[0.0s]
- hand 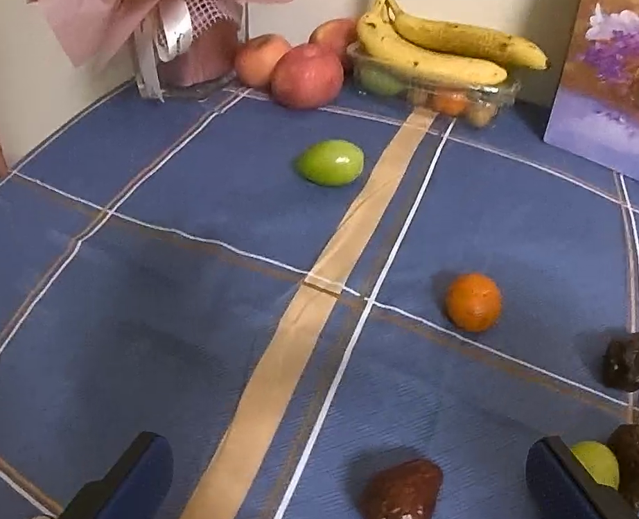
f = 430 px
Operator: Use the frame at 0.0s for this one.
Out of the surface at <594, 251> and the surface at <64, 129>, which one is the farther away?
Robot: The surface at <64, 129>.
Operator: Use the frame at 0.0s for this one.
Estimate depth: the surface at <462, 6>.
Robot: 42.6 cm.
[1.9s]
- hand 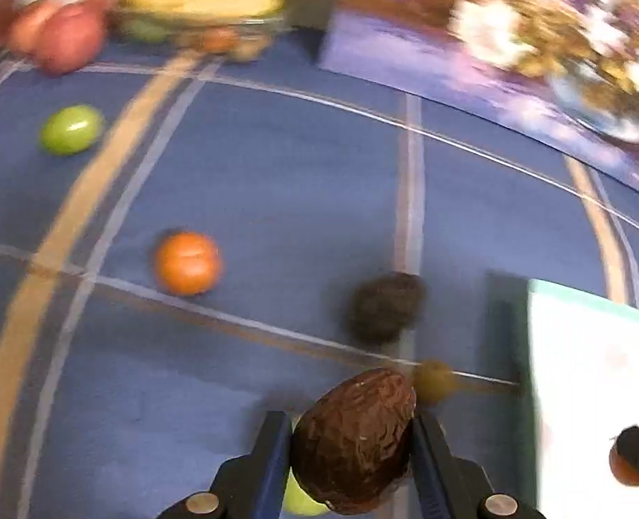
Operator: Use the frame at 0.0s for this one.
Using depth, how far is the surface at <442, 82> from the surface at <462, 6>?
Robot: 13.4 cm.
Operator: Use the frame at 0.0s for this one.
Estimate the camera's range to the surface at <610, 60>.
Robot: 32.9 cm.
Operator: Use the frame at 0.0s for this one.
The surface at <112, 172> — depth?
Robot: 37.3 cm.
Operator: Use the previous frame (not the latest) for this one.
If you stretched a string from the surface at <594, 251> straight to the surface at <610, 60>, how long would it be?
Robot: 21.9 cm.
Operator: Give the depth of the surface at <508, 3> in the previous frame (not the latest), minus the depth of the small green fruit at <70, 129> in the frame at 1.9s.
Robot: 13.6 cm.
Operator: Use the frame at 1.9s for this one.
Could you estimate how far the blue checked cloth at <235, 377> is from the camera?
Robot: 21.8 cm.
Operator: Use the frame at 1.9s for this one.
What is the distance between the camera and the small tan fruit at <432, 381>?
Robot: 22.0 cm.
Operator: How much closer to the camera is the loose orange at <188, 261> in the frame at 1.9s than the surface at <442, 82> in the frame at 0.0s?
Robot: 17.5 cm.
